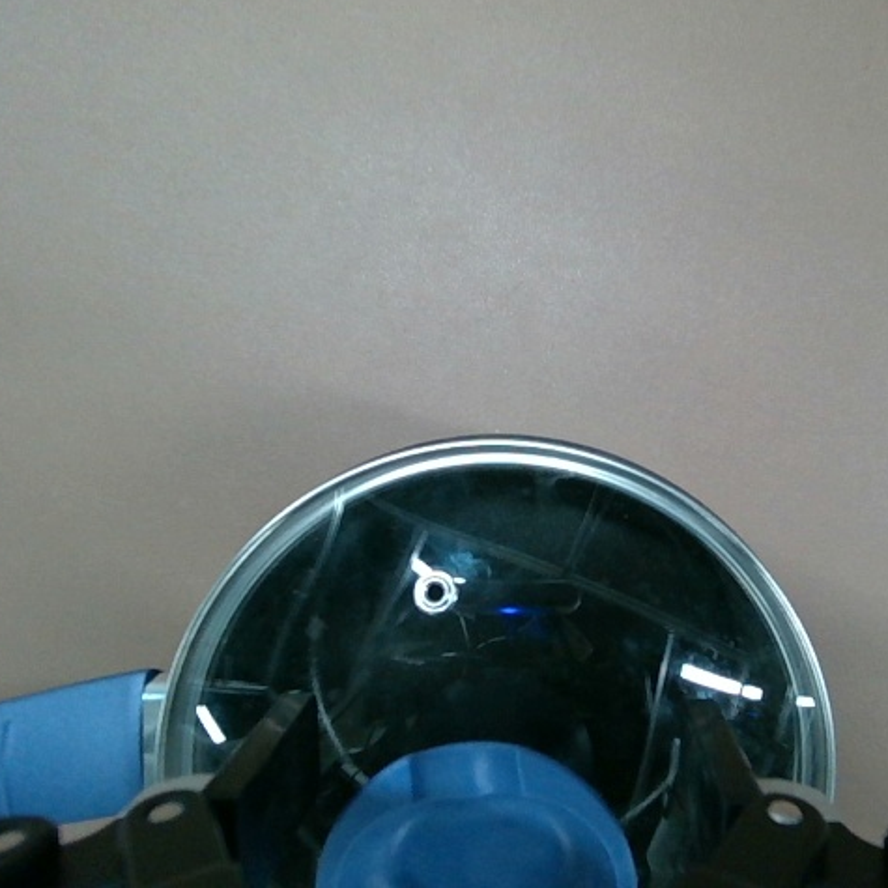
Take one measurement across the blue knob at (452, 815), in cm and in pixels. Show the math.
Actual span ~ 5.1 cm
Edges: (343, 815), (612, 815)
Span in pixels = 612 - 343 = 269 px
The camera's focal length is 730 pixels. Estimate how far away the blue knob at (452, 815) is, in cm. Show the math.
Distance from the camera = focal length * actual span / span in pixels = 730 * 5.1 / 269 = 13.8 cm
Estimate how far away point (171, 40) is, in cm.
25.6
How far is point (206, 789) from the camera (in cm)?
11.7
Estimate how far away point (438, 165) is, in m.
0.26
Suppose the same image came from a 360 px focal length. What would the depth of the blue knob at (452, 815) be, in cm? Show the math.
Distance from the camera = focal length * actual span / span in pixels = 360 * 5.1 / 269 = 6.8 cm
